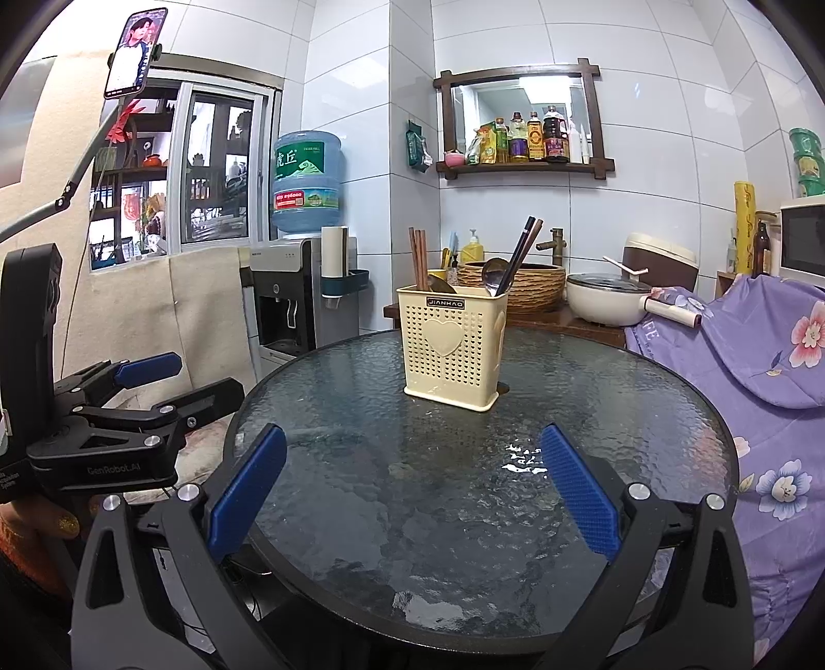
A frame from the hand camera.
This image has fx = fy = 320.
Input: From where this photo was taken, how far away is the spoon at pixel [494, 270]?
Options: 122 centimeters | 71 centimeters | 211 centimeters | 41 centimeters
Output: 41 centimeters
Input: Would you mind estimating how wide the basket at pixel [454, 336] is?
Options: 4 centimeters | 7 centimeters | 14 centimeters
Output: 14 centimeters
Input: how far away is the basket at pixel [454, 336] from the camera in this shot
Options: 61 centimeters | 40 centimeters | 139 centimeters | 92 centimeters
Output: 40 centimeters
